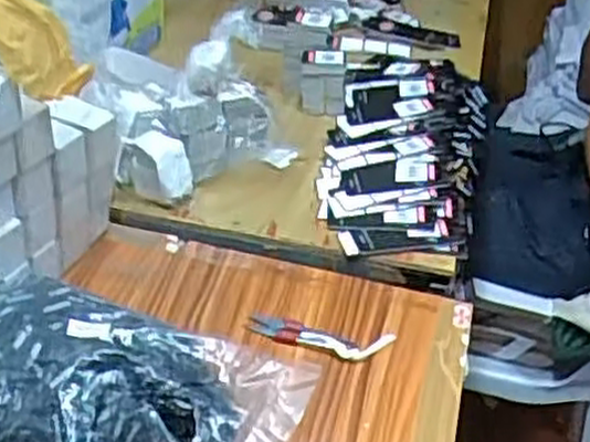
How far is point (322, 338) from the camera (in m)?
0.755
